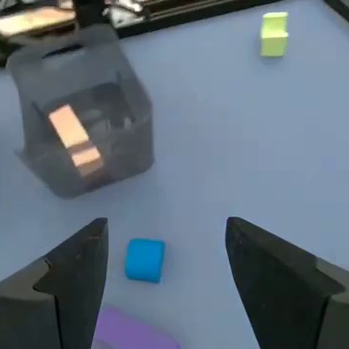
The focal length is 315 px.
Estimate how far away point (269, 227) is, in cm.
28.8
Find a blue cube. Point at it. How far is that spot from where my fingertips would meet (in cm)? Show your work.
Where the fingertips would meet: pixel (166, 230), depth ~ 10.9 cm
Blue cube: pixel (144, 261), depth ~ 27.3 cm
Ahead = object depth - fingertip depth = 27.3 - 10.9 = 16.4 cm
Right of the fingertips ~ -0.3 cm
Down from the fingertips ~ 5.5 cm
Distance = sqrt(ahead**2 + right**2 + down**2) = sqrt(16.4**2 + (-0.3)**2 + 5.5**2) = 17.3 cm
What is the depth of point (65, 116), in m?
0.392
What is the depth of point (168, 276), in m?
0.278
